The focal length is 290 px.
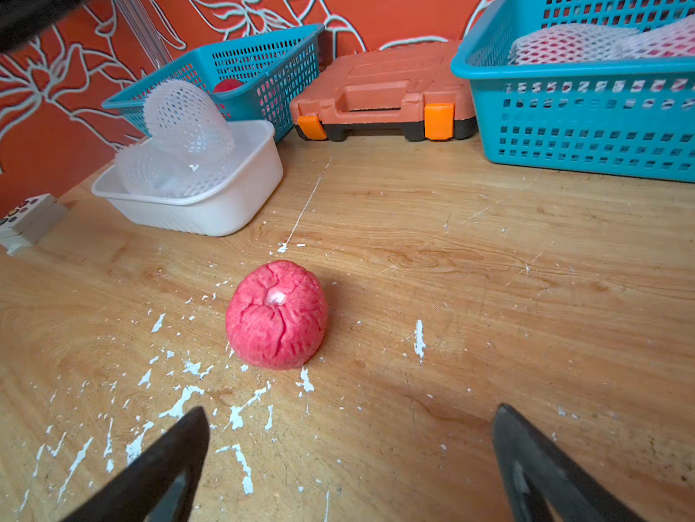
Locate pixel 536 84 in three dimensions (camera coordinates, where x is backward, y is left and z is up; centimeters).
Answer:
(-23.6, -15.7, 13.7)

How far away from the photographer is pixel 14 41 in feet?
0.548

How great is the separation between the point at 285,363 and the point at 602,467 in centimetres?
18.9

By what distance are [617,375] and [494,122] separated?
22.0 centimetres

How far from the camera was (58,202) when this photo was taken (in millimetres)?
509

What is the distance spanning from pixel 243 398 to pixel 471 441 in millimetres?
162

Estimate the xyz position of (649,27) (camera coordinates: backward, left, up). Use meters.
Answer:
(-0.336, -0.361, 0.259)

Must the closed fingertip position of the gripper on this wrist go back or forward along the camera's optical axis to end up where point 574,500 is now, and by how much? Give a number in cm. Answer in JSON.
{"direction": "back", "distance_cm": 3.3}

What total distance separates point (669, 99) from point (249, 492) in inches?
15.15

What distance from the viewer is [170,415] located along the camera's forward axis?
0.232 metres

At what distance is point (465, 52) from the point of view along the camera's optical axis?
10.85 inches

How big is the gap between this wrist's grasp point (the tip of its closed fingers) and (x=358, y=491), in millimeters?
109

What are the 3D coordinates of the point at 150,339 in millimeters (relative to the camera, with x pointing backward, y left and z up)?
(-287, 190, -70)

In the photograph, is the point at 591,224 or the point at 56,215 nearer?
the point at 591,224

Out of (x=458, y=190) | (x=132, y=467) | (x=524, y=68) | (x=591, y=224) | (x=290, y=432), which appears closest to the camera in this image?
(x=132, y=467)

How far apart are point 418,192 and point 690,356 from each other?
237mm

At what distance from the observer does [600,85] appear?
0.218 metres

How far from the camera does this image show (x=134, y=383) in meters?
0.259

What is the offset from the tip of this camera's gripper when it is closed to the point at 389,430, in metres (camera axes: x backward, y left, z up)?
(-0.093, -0.025, -0.053)

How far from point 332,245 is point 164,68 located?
1.910 feet

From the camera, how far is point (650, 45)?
0.933ft

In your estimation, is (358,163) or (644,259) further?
(358,163)

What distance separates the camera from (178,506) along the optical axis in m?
0.083

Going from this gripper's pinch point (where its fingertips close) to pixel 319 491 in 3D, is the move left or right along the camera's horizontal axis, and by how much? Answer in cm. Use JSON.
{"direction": "left", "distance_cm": 1.9}

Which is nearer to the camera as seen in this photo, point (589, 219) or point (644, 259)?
point (644, 259)

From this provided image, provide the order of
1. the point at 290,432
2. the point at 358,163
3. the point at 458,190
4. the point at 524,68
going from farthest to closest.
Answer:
the point at 358,163 > the point at 458,190 > the point at 524,68 > the point at 290,432

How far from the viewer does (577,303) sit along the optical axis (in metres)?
0.210
